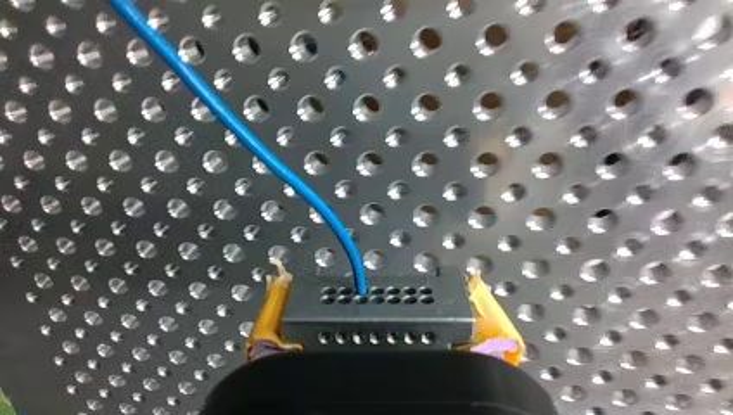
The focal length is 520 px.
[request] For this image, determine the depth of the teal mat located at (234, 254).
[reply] I can't see the teal mat here.
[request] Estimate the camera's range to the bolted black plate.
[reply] I don't see a bolted black plate.
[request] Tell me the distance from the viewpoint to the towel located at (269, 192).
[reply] I don't see any towel in this image.
[request] Tell me the distance from the viewpoint to point (151, 184).
[reply] 0.211m or so.
[request] Is a grey connector block visible?
[reply] Yes.
[request] Give a pixel on the perforated plate, and its distance along the optical axis in m.
[reply] (562, 173), 0.175m
